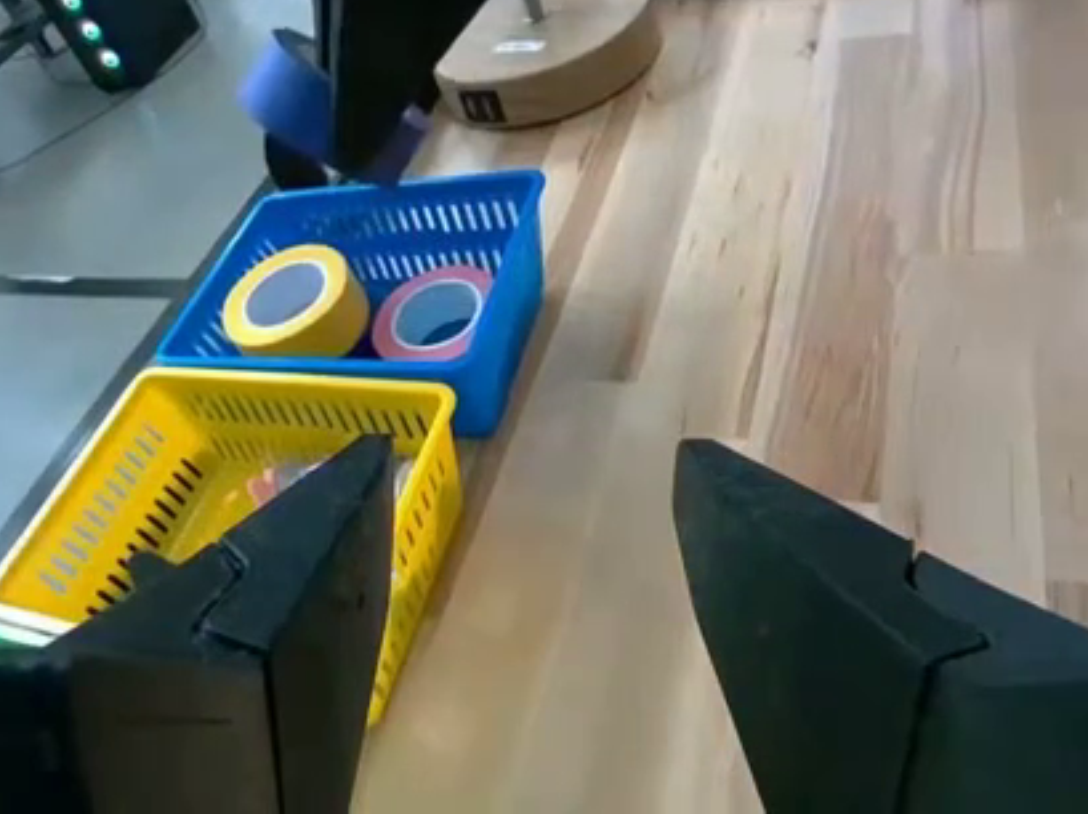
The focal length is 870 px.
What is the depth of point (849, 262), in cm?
35.2
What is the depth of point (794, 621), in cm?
7.6
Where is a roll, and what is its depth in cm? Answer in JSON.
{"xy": [299, 296], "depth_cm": 37.9}
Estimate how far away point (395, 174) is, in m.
0.288
